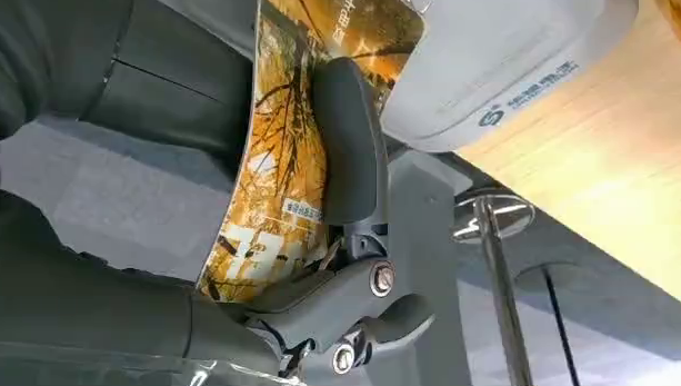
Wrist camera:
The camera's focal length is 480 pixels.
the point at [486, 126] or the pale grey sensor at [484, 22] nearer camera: pale grey sensor at [484, 22]
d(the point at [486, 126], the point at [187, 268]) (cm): 202.4
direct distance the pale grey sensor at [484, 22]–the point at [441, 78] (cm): 2.0
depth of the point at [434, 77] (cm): 14.2
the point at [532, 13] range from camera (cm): 12.7
